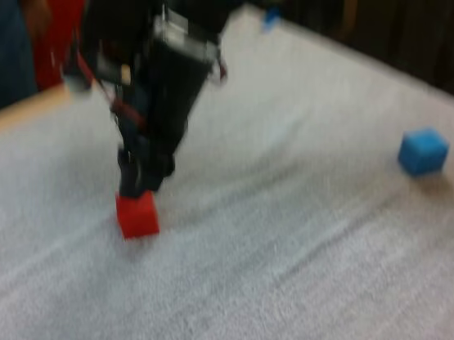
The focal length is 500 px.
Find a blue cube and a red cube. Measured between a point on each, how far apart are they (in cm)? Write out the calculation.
Blue cube: pixel (423, 150), depth ≈ 57.6 cm
Red cube: pixel (137, 217), depth ≈ 50.6 cm
Offset across the image ≈ 32.4 cm
Depth offset = 57.6 − 50.6 = 7.0 cm
Total distance = √(offset across the image² + depth offset²) = √(32.4² + 7.0²) = 33.1 cm
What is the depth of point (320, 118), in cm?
68.8
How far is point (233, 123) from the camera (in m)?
0.69
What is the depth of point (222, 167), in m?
0.62
